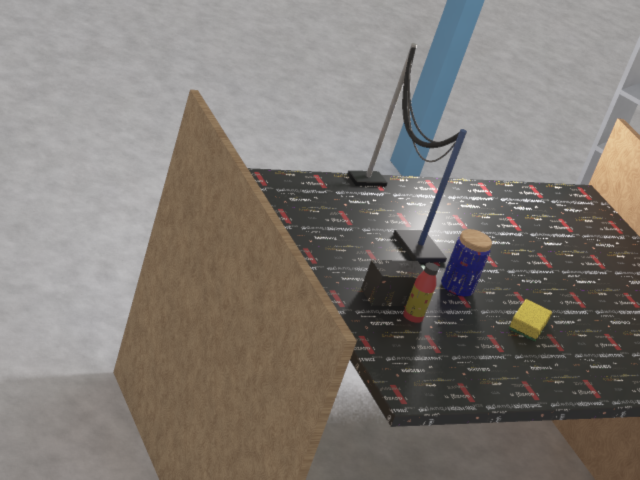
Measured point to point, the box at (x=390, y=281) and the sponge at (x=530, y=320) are 1.1 feet apart.
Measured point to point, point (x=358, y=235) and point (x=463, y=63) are 9.7 feet apart.
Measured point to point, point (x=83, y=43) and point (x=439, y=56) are 4.3 feet apart.
